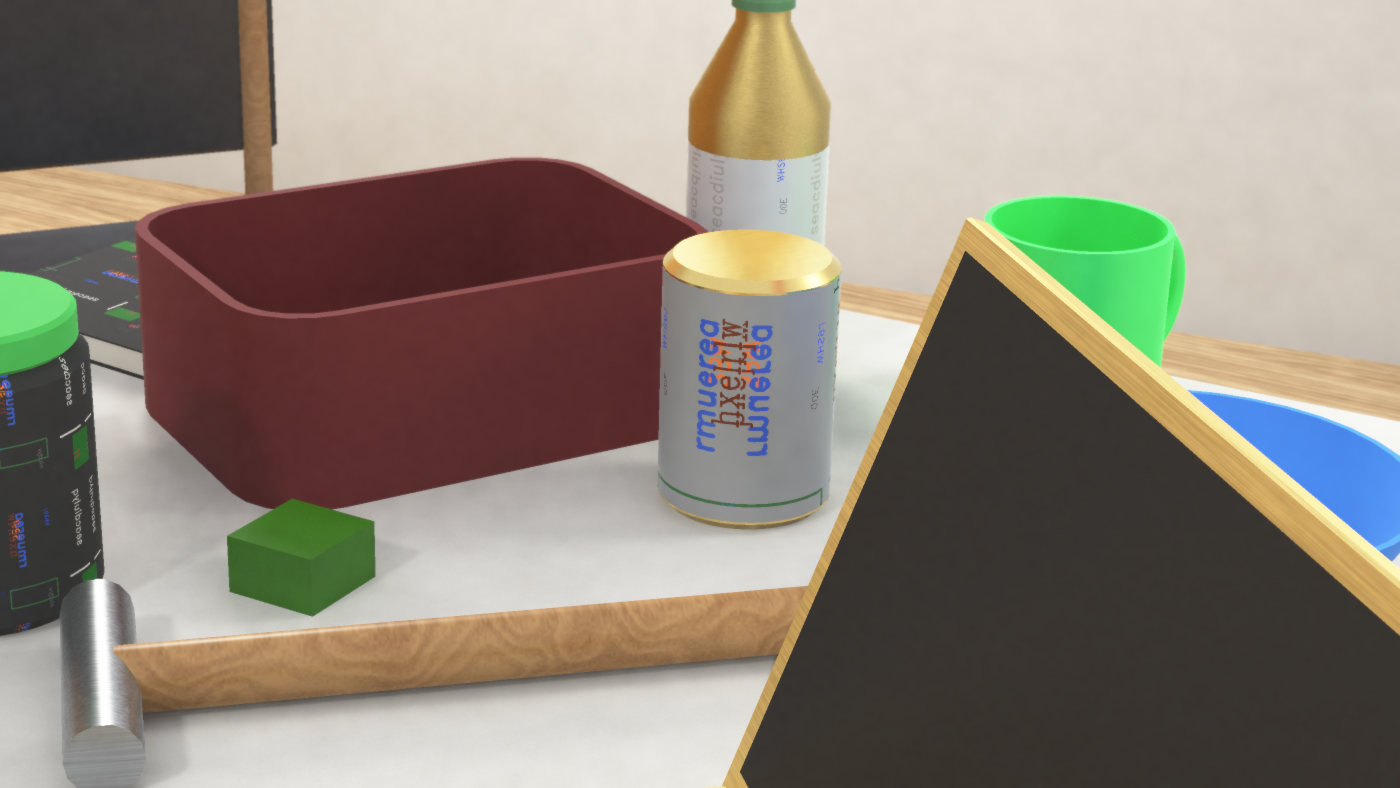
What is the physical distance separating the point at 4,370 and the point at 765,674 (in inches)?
11.71

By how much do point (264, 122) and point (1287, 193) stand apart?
5.274ft

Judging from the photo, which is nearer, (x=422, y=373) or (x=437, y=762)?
(x=437, y=762)

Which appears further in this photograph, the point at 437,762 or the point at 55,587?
the point at 55,587

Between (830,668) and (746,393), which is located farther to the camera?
(746,393)

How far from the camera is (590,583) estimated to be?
97.7 cm

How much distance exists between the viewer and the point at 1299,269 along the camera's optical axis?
11.395 ft

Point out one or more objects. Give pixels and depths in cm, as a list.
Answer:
- can [747, 377]: 99.8 cm
- block [301, 557]: 93.6 cm

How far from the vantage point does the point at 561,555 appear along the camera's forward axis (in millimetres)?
1000

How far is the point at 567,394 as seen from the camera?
42.47 inches

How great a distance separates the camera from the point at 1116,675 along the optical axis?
61.8 cm

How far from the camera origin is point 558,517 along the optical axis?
1.034 metres

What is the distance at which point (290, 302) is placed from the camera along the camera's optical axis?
1.177 metres

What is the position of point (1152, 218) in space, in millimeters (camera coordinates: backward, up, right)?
(-1132, 81, 208)

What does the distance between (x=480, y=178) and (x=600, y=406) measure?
0.176 meters

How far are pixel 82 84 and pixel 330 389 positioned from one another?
144.5 centimetres

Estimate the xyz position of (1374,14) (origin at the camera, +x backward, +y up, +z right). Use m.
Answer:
(-3.317, 0.512, 0.909)

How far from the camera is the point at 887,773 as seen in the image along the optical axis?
2.341ft
